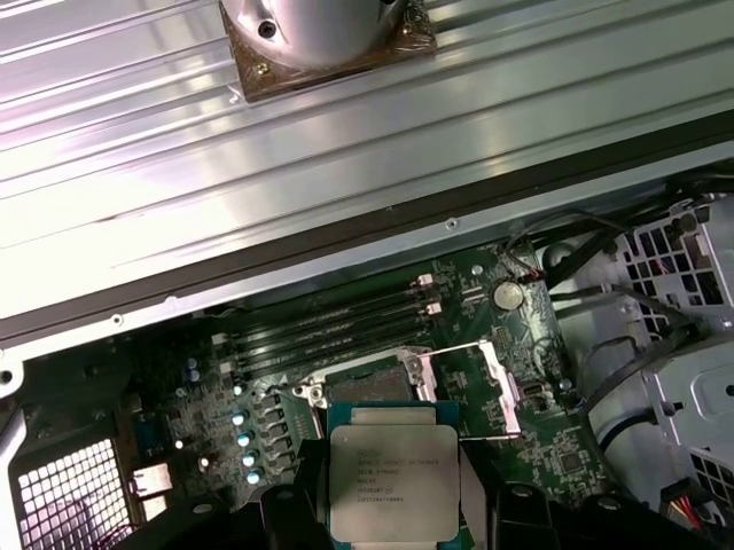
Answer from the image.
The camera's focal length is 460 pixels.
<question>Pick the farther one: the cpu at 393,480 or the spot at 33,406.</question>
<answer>spot at 33,406</answer>
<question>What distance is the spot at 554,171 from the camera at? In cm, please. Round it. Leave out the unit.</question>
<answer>18</answer>
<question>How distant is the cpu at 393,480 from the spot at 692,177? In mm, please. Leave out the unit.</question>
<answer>247</answer>
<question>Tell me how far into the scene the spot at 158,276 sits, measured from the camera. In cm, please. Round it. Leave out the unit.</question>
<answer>18</answer>
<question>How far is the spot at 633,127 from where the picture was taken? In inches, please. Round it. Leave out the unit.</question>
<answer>14</answer>
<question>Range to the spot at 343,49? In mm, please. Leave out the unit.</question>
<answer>339</answer>
